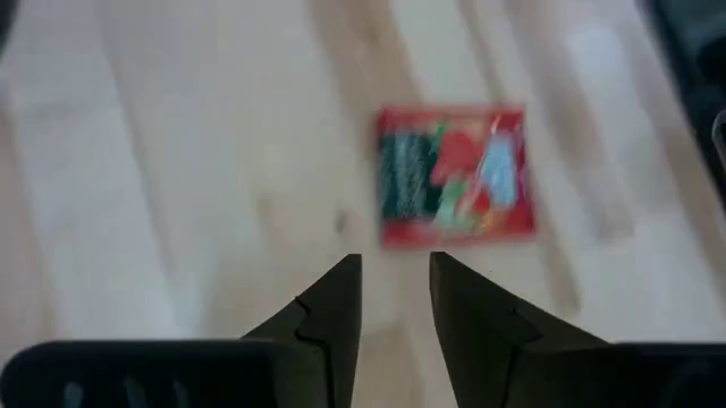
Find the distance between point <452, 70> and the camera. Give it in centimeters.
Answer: About 17.8 cm.
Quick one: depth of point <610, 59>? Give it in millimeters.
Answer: About 190 mm.
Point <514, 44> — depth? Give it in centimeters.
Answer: About 18.3 cm.
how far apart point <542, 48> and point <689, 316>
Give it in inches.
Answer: About 6.0 in.
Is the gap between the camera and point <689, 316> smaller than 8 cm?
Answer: Nope.
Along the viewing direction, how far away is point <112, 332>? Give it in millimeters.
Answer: About 148 mm.
